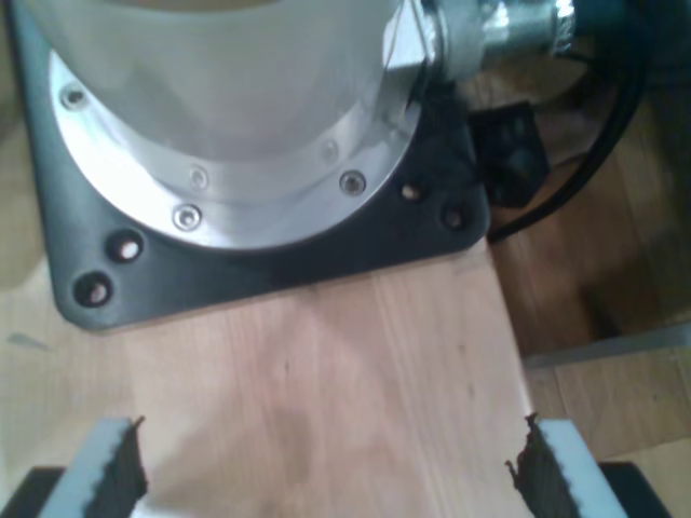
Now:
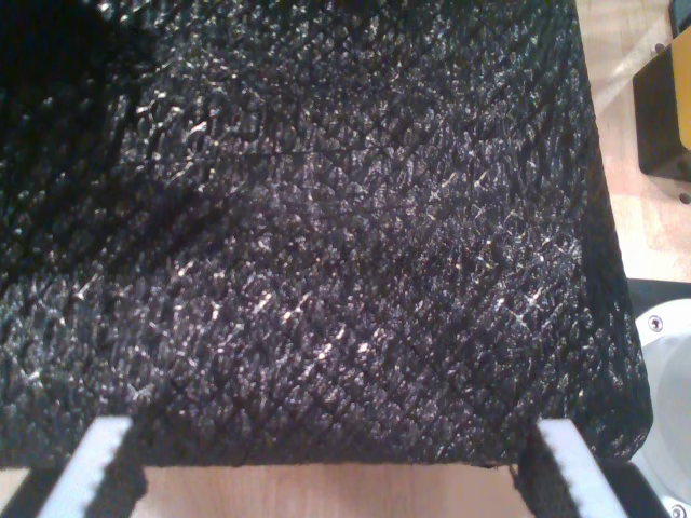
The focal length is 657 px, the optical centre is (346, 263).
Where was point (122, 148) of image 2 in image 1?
out of view
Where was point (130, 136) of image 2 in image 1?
out of view
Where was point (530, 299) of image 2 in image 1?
out of view
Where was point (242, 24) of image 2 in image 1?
out of view
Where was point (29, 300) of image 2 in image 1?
out of view
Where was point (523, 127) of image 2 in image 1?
out of view
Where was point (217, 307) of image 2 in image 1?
out of view
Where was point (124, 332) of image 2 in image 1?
out of view
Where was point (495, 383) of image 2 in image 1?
out of view
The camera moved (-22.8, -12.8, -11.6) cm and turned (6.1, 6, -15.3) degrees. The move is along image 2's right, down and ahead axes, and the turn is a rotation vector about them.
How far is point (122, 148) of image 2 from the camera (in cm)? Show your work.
Same point in image 1: out of view, so can't triangulate
Depth by eye ≈ 22.5 cm
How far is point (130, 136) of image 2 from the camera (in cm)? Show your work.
Same point in image 1: out of view, so can't triangulate
Depth by eye ≈ 22.7 cm
